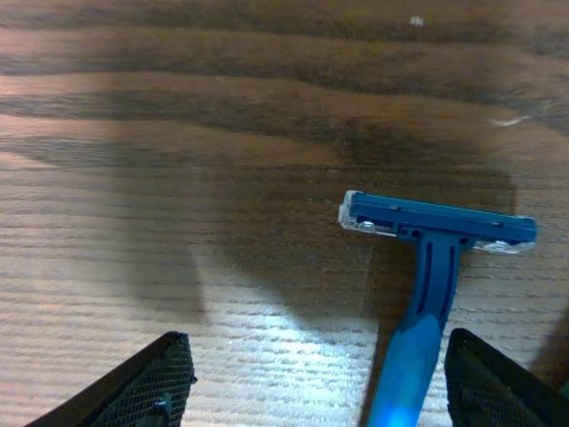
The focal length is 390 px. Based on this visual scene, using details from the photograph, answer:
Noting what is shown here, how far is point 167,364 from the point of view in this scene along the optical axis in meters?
0.083

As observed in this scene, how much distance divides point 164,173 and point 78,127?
24 mm

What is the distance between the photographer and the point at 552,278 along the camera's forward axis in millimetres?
94

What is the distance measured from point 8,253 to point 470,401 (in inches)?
4.88

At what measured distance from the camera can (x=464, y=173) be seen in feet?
0.292

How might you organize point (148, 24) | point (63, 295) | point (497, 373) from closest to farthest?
point (497, 373), point (148, 24), point (63, 295)

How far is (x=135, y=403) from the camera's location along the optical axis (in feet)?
0.230

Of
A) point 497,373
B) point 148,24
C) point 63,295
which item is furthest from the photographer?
point 63,295

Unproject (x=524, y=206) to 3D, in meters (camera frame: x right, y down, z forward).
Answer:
(0.058, -0.002, 0.089)

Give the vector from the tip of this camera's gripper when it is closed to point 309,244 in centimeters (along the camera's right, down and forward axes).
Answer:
(0.2, -2.6, 0.4)

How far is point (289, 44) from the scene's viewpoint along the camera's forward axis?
0.086 meters

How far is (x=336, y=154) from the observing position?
0.300ft

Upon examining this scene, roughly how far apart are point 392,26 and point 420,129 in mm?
23

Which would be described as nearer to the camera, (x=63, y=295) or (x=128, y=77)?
(x=128, y=77)

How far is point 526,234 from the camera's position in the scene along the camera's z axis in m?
0.083

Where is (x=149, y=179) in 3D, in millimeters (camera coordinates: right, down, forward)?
(-34, -9, 99)

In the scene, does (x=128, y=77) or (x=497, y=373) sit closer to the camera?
(x=497, y=373)

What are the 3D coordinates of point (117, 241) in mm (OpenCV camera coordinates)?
(-44, 7, 106)

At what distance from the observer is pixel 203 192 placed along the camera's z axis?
9.9 cm

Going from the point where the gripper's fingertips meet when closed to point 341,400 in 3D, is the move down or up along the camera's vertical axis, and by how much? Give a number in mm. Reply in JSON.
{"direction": "down", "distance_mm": 21}

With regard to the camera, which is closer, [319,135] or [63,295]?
[319,135]

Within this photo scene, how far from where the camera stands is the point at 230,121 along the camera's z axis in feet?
0.304

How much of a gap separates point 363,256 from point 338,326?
0.022m

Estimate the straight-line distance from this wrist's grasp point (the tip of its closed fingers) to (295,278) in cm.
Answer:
1.8

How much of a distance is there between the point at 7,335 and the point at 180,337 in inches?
2.56

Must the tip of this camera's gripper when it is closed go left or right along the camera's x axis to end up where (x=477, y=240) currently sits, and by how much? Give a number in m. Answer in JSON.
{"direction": "right", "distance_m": 0.039}

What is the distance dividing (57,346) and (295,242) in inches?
3.18
